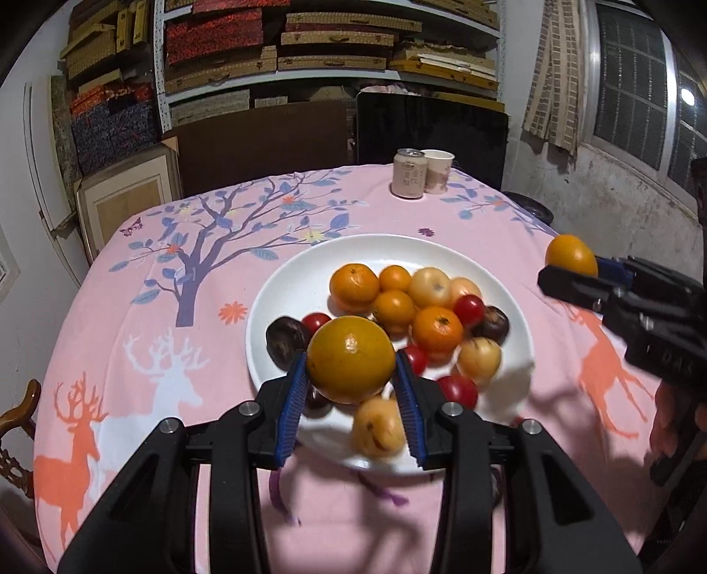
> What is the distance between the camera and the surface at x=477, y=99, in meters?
Approx. 1.163 m
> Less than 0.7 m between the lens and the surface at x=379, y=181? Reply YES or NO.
YES
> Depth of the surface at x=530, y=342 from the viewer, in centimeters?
Approx. 20.4 cm
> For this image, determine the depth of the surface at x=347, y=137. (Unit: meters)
Approx. 1.194 m
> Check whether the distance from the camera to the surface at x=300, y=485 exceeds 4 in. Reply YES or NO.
YES
